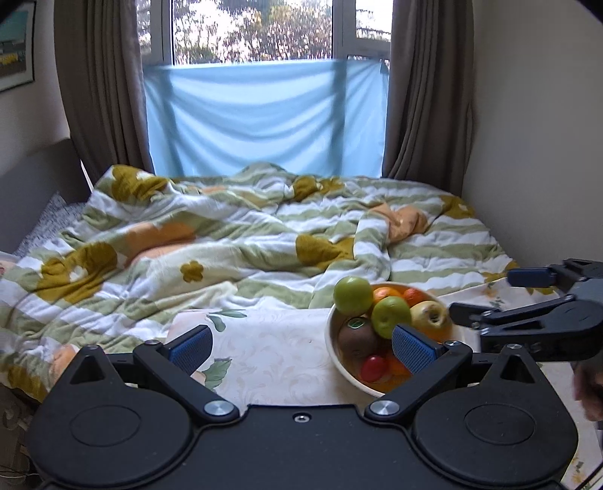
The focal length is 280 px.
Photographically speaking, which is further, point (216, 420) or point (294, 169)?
point (294, 169)

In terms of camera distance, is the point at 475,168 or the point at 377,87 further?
the point at 377,87

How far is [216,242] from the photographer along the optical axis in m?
0.836

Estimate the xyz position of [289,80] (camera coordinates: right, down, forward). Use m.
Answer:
(-0.063, -0.923, 1.205)

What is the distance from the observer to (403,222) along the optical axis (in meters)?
0.932

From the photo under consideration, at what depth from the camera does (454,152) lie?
4.049ft

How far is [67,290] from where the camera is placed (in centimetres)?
63.7

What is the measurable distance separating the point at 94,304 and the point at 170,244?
31.0 cm

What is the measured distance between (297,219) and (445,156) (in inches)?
36.72

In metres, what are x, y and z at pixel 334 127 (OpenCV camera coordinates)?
(0.171, -0.722, 1.374)

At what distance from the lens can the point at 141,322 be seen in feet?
2.035

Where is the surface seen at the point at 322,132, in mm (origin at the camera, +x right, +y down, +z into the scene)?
(109, -696, 1388)

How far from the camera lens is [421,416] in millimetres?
55

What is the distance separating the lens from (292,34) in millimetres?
1069

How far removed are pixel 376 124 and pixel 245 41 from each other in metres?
0.834

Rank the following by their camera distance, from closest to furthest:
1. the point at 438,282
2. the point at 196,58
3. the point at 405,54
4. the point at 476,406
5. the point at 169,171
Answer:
1. the point at 476,406
2. the point at 438,282
3. the point at 405,54
4. the point at 196,58
5. the point at 169,171

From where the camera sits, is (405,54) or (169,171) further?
(169,171)

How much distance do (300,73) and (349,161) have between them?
1.864ft

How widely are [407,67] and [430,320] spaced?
1.242m

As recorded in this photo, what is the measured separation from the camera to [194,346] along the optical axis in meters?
0.121

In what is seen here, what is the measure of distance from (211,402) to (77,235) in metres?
1.064

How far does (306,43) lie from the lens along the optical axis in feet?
3.620

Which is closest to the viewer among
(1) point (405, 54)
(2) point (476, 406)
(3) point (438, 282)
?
(2) point (476, 406)
